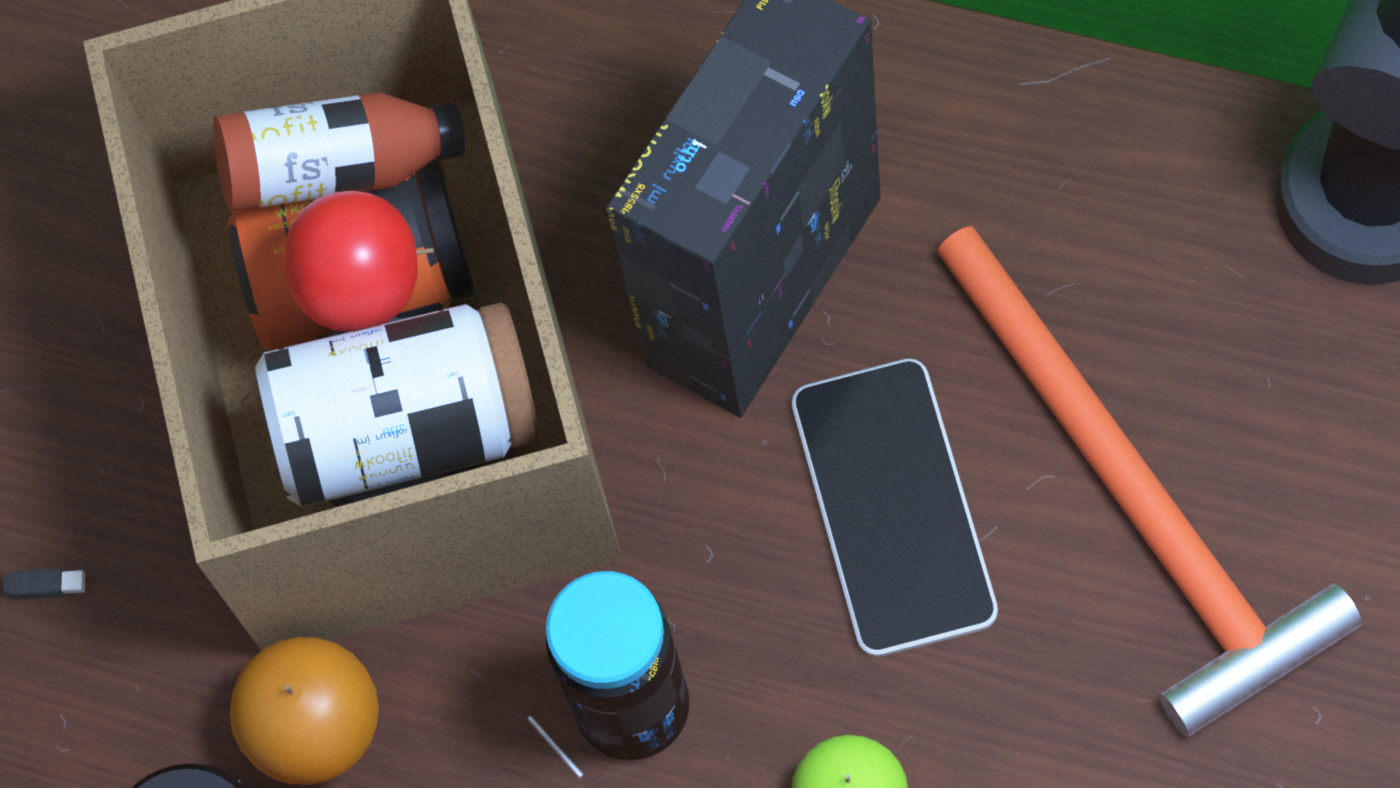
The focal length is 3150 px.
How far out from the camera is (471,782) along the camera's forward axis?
5.488ft

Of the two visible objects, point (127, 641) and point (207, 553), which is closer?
point (207, 553)

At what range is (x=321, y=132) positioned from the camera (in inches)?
65.34

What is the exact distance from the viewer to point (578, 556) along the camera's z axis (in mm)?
1687

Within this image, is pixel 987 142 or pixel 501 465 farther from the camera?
pixel 987 142

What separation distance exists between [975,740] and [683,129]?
36.4cm

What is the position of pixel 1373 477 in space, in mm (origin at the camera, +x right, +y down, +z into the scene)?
(363, 45, 1695)

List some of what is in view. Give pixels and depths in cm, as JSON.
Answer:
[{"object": "jar", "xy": [617, 665], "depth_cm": 153.2}, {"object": "plug", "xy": [43, 583], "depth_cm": 171.8}]

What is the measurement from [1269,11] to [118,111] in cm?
80.5

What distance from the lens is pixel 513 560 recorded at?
1666 mm

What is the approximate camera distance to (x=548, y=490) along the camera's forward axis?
1.584 meters

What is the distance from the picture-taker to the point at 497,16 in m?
1.835

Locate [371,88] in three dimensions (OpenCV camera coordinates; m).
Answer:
(-0.185, -0.172, 1.767)

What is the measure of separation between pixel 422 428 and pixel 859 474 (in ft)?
0.853

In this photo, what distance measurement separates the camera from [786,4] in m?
1.578

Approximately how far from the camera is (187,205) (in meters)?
1.803

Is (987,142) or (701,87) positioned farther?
(987,142)

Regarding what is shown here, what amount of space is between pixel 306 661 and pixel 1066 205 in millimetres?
495
